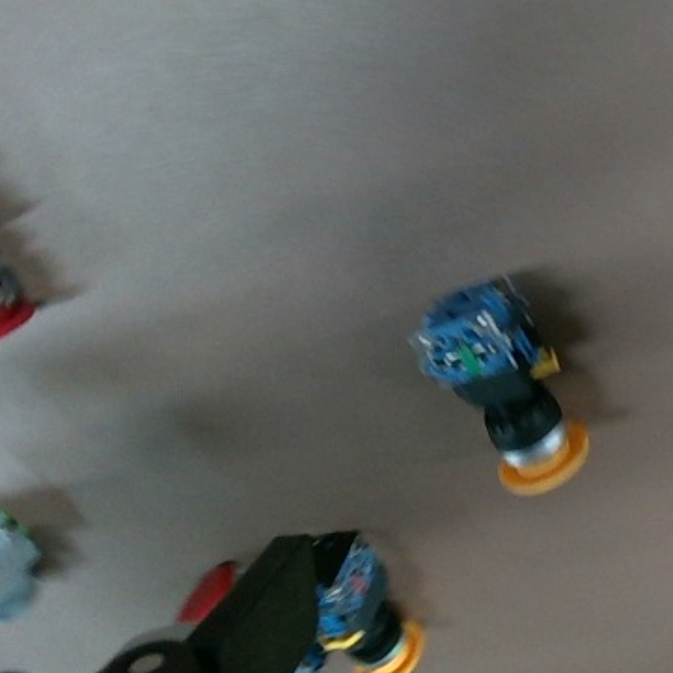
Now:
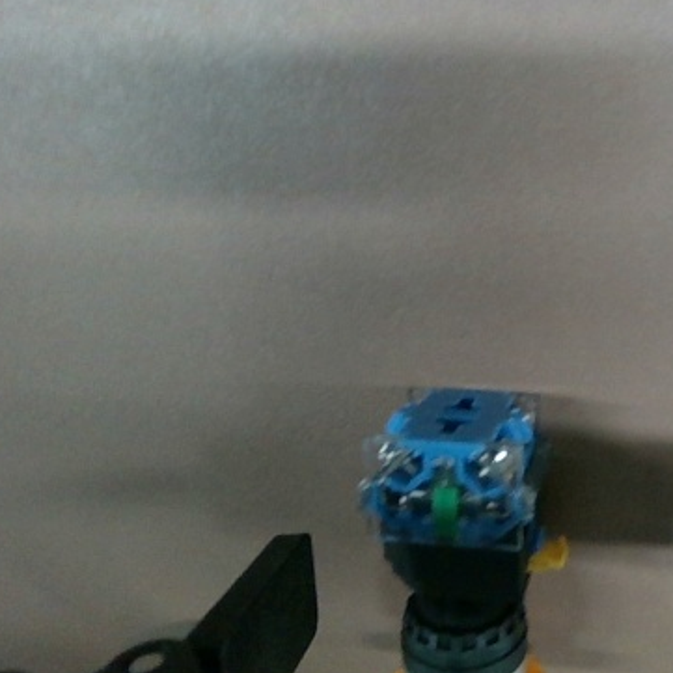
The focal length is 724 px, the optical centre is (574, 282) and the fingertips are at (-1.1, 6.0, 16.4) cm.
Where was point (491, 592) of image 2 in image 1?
[518, 393]
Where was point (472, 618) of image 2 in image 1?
[514, 409]
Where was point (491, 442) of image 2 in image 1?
[475, 316]
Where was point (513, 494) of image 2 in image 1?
[498, 341]
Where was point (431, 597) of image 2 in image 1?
[488, 406]
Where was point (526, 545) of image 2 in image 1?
[521, 365]
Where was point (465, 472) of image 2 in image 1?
[467, 337]
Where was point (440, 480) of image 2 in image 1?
[458, 345]
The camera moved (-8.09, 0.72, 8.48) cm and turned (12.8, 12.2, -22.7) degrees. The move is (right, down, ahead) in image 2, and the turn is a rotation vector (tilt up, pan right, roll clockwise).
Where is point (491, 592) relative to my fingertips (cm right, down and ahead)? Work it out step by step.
Same point in image 1: (518, 393)
Lens distortion: small
Corrected for the turn = (518, 393) rotated by (-12.8, -12.2, 22.7) degrees = (276, 506)
Parallax in x = 276 - 491 = -215 px
Pixels from centre = 276 - 574 = -298 px
Depth = (focal length · move right - pixels from centre · move ahead) / parallax = (724 · (-8.09) - (-298) · 8.48) / (-215) = (-5857.16 - (-2527.04)) / (-215) = -3330.12 / (-215) = 15.5 cm
Right of the camera = (x - centre x) · depth / focal length = (491 - 574) · 15.5 / 724 = -1.8 cm
Down from the camera = (y - centre y) · depth / focal length = (592 - 282) · 15.5 / 724 = 6.6 cm
Offset = (right, down, depth) - fingertips = (-1.8, 6.6, 15.5) - (-1.1, 6.0, 16.4) = (-0.7, 0.6, -0.9) cm
Between the fingers? yes
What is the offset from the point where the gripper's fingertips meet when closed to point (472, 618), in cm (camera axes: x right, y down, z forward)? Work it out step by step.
Same point in image 1: (514, 409)
Lens distortion: small
Corrected for the turn = (514, 409) rotated by (-12.8, -12.2, 22.7) degrees = (263, 522)
Parallax in x = 263 - 472 = -209 px
Pixels from centre = 263 - 574 = -311 px
Depth = (focal length · move right - pixels from centre · move ahead) / parallax = (724 · (-8.09) - (-311) · 8.48) / (-209) = (-5857.16 - (-2637.28)) / (-209) = -3219.88 / (-209) = 15.4 cm
Right of the camera = (x - centre x) · depth / focal length = (472 - 574) · 15.4 / 724 = -2.2 cm
Down from the camera = (y - centre y) · depth / focal length = (618 - 282) · 15.4 / 724 = 7.1 cm
Offset = (right, down, depth) - fingertips = (-2.2, 7.1, 15.4) - (-1.1, 6.0, 16.4) = (-1.1, 1.1, -1.0) cm
Between the fingers? maybe
